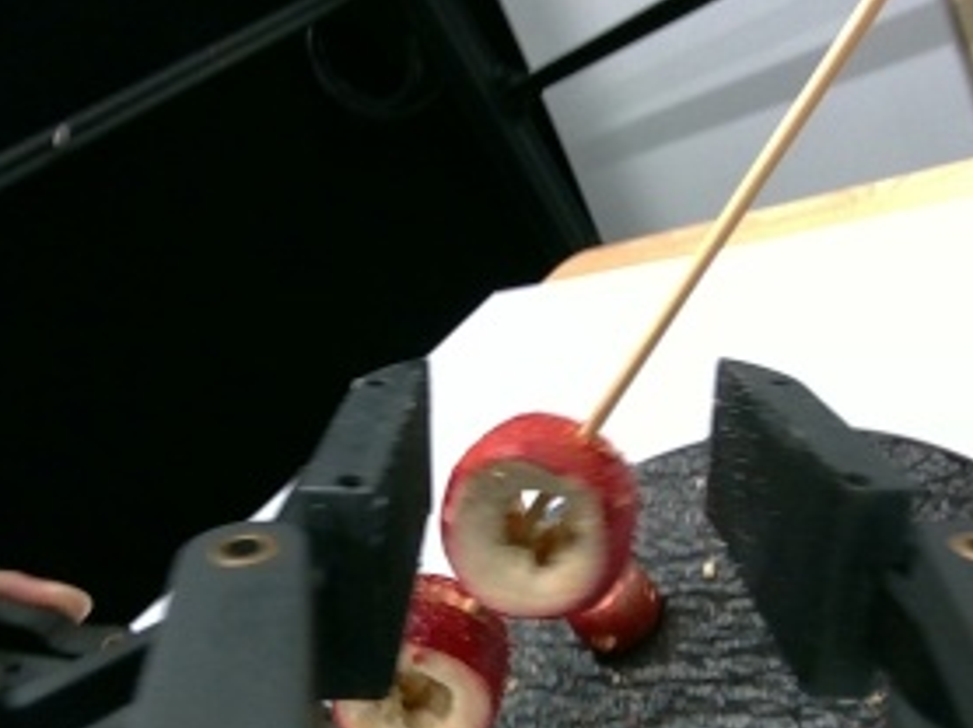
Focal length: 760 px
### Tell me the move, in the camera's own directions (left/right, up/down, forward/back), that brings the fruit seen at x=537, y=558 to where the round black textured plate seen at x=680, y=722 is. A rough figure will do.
right 41 millimeters, down 62 millimeters, forward 79 millimeters

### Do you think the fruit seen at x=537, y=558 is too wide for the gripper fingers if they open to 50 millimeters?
no

